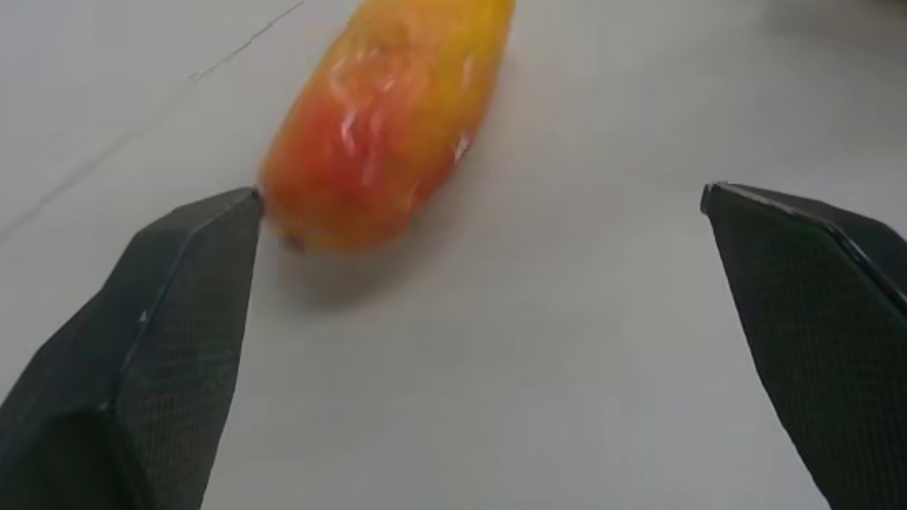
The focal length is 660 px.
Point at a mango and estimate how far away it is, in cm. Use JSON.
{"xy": [386, 116], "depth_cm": 18.2}
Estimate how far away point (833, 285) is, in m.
0.071
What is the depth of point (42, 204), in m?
0.244
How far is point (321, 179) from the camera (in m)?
0.183
